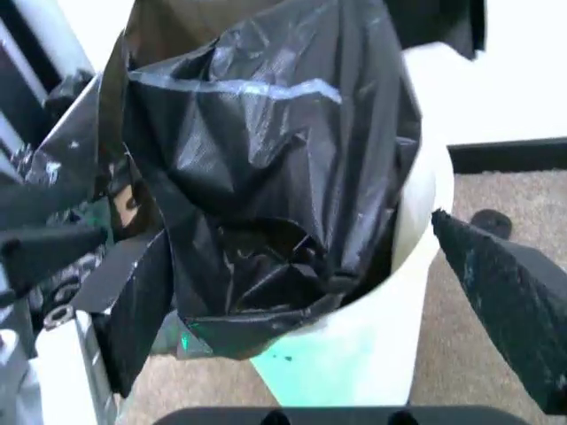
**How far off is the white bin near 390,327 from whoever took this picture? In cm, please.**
22.2 cm

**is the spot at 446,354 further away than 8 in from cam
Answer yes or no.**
yes

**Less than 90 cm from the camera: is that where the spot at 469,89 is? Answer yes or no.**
yes

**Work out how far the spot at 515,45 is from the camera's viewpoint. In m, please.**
0.459 m

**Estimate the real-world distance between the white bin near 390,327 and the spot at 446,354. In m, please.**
0.262 m

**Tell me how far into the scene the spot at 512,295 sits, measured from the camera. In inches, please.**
3.2 in

